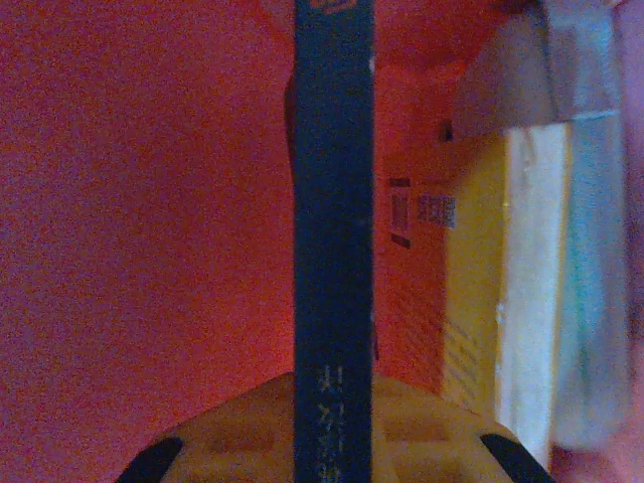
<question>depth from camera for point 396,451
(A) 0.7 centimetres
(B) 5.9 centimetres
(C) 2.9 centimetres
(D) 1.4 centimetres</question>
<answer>B</answer>
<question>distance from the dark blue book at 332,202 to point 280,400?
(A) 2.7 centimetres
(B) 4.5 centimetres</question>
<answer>B</answer>
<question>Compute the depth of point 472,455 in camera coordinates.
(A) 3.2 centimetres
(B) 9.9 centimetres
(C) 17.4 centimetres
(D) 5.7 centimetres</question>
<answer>D</answer>
